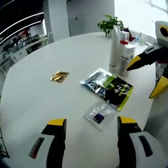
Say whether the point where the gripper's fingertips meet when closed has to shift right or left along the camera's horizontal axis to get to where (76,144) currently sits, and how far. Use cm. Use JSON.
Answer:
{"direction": "left", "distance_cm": 2.5}

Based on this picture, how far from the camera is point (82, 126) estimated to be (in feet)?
0.53

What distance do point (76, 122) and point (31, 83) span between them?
28.3cm

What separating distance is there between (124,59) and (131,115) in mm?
183

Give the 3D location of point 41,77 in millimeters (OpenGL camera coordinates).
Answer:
(-203, 31, -315)

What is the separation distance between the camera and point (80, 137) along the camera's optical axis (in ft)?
0.46

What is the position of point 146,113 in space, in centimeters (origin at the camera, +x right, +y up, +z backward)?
(18.5, -9.0, -15.0)

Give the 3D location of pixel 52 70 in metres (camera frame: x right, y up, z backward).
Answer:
(-0.158, 0.065, -0.342)

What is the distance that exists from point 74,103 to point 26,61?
26.99 inches

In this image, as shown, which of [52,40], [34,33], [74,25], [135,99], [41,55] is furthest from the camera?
[34,33]

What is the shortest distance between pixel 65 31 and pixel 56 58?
273.0cm

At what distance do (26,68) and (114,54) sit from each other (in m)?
0.57

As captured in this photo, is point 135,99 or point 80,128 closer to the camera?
point 80,128

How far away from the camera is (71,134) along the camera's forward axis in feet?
0.48

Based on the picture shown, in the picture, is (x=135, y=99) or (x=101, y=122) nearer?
(x=101, y=122)

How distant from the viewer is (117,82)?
242 mm

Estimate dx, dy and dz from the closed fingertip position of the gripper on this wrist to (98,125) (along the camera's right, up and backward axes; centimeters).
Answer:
(3.0, -5.1, -3.3)

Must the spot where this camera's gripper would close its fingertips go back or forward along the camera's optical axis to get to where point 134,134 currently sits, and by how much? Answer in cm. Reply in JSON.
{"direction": "back", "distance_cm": 7.1}

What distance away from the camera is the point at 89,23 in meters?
2.18

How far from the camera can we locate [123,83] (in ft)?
0.78

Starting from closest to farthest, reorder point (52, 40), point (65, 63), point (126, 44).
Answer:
point (126, 44), point (65, 63), point (52, 40)

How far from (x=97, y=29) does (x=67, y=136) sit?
3012 millimetres

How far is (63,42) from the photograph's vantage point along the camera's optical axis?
2.534 ft

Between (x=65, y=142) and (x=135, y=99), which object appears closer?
(x=65, y=142)

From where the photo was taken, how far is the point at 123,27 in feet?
2.19

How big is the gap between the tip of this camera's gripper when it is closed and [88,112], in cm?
6.6

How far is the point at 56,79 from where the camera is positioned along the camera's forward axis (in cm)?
29.0
